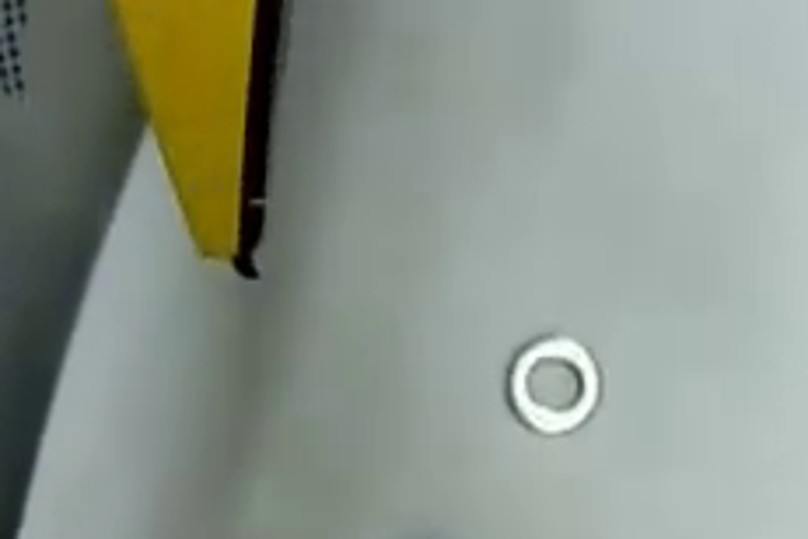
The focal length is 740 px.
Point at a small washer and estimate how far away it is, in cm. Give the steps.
Pixel: (550, 355)
Endpoints: (554, 337), (554, 435)
Span in the image = 435 − 337 = 98 px
Real span ≈ 2.0 cm
Distance from the camera = focal length × real span / span in the image = 740 × 2.0 / 98 = 15.1 cm
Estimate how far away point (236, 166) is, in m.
0.068
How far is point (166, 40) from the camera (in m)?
0.063
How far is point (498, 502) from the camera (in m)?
0.142
